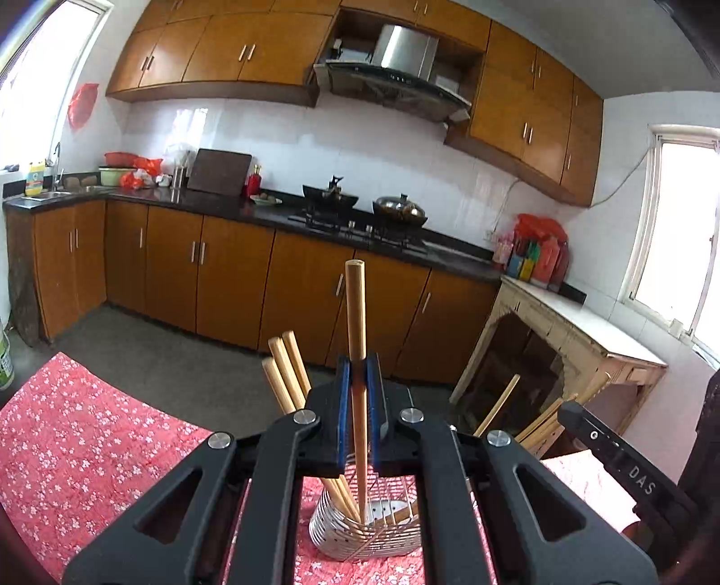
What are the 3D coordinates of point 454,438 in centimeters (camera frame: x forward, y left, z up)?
(6.7, -2.7, -4.1)

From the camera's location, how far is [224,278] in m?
1.26

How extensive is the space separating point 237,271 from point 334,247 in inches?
19.27

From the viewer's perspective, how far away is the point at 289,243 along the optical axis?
122.5 cm

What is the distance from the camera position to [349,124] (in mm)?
1544

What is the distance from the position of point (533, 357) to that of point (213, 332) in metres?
1.77

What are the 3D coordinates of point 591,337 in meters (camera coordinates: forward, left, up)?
(0.659, -0.759, -0.146)

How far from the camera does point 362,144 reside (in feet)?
5.22

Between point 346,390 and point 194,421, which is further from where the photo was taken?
point 194,421

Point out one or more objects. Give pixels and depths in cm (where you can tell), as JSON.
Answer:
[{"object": "red flowered cloth", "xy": [90, 450]}, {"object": "single wooden chopstick", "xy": [357, 324], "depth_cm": 10.9}, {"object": "metal utensil holder", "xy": [360, 531], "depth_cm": 18.3}]

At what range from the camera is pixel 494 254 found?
182.0cm

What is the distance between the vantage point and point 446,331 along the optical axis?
143.5cm

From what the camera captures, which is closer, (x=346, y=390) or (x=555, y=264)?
(x=346, y=390)

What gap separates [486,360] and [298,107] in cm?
187.4

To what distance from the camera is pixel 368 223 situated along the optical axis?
148.7 centimetres

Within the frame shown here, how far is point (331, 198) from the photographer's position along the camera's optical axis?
1.30 m

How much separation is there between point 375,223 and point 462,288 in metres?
0.59

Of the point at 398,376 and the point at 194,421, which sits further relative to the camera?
the point at 398,376
